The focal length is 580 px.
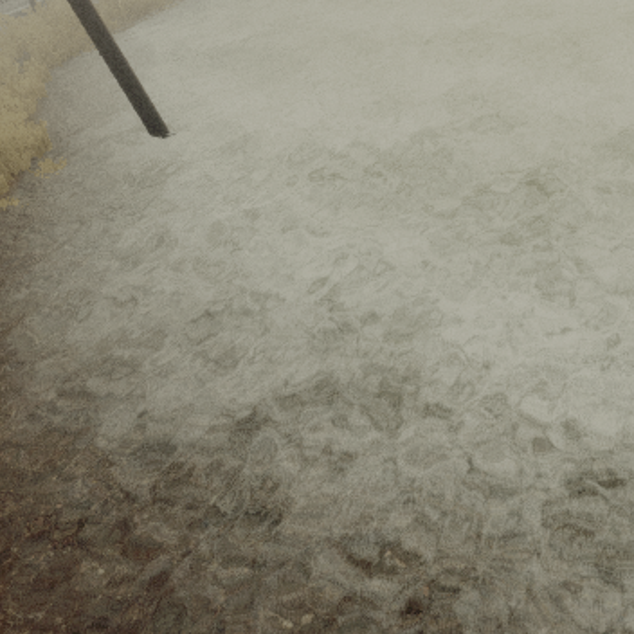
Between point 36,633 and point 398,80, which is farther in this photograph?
point 398,80

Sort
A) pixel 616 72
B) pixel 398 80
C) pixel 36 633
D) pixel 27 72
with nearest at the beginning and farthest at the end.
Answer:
pixel 36 633 < pixel 616 72 < pixel 398 80 < pixel 27 72

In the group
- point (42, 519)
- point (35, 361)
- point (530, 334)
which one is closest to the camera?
point (42, 519)

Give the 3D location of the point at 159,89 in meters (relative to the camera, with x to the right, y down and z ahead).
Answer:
(-2.81, -4.04, 11.63)

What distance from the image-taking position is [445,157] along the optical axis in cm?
750

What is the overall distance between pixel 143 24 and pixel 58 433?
14607mm

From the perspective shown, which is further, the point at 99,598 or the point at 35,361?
the point at 35,361

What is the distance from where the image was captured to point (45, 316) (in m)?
5.95

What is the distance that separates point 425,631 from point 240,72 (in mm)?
11000

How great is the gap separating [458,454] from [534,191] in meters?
3.86

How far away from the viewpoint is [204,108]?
34.0 feet

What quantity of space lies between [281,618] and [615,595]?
1.80m

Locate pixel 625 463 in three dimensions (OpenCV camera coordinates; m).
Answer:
(1.97, 0.93, 3.40)

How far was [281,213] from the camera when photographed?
6.96 metres

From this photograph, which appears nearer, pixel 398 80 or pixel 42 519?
pixel 42 519

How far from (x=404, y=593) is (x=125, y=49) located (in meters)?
14.5

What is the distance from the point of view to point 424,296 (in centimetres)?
522

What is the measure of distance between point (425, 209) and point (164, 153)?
170 inches

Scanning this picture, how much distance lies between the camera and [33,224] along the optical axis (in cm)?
770

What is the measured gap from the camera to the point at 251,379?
4.69 m

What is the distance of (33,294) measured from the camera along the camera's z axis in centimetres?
632

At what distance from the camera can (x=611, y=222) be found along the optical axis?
18.7 ft

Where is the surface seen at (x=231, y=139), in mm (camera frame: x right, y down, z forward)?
(-1196, -2506, 9081)
